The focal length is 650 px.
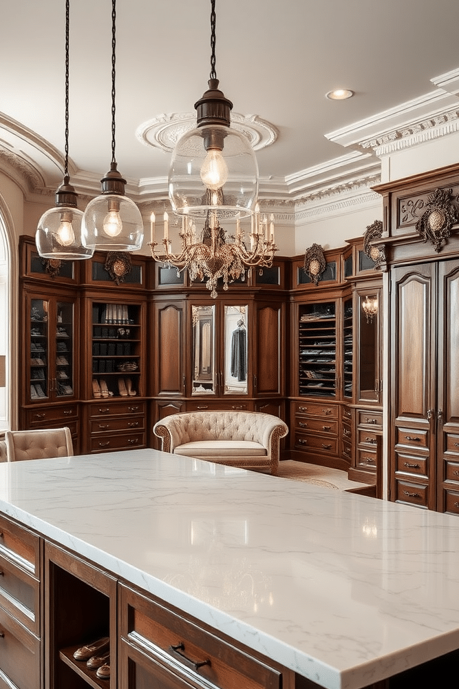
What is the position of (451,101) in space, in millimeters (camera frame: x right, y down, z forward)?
(1588, -1725, 4810)

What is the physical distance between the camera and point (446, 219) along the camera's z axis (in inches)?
180

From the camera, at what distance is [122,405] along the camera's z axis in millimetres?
7864

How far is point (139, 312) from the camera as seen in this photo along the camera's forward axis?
27.0 feet

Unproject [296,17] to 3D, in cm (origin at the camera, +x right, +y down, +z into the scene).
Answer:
(39, -190, 394)

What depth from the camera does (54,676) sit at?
1.97 metres

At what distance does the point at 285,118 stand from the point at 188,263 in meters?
1.46

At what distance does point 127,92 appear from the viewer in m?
5.11

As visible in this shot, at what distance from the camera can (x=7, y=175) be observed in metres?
6.47

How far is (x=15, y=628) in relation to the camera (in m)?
2.17

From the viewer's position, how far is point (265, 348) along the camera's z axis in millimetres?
8256

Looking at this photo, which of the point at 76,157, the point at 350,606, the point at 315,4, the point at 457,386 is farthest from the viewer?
the point at 76,157

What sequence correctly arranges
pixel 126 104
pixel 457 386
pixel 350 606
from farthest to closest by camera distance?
pixel 126 104, pixel 457 386, pixel 350 606

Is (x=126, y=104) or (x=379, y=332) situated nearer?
(x=126, y=104)

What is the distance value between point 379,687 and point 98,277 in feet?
22.4

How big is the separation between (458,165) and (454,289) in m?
0.84

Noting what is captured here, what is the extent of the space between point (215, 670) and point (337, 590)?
31 centimetres

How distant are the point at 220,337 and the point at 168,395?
96 centimetres

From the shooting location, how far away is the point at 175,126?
589cm

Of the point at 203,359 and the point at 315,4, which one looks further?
the point at 203,359

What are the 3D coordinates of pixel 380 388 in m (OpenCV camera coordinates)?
(1.57, 0.46, 6.79)

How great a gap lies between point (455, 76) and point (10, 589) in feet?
13.7

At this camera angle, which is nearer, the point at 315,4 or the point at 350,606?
the point at 350,606
